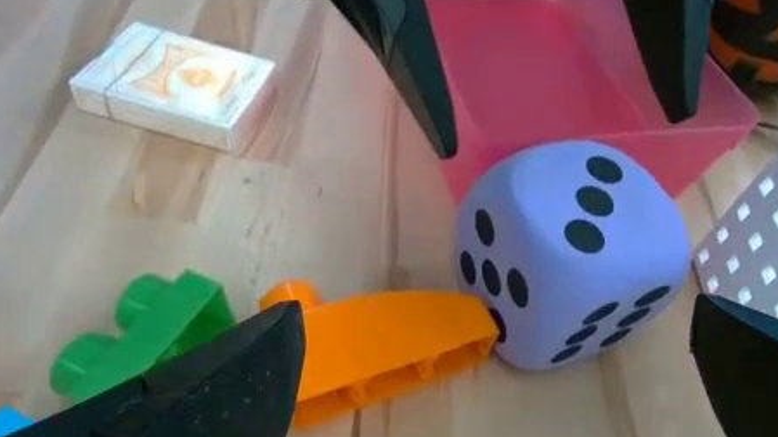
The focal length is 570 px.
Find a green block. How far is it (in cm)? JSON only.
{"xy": [174, 314], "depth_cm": 22.3}
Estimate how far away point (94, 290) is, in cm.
25.4
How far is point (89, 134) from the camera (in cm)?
30.8
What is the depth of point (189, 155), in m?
0.31
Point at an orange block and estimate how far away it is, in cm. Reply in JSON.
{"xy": [394, 340], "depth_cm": 23.7}
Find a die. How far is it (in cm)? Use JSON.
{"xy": [574, 245], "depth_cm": 21.8}
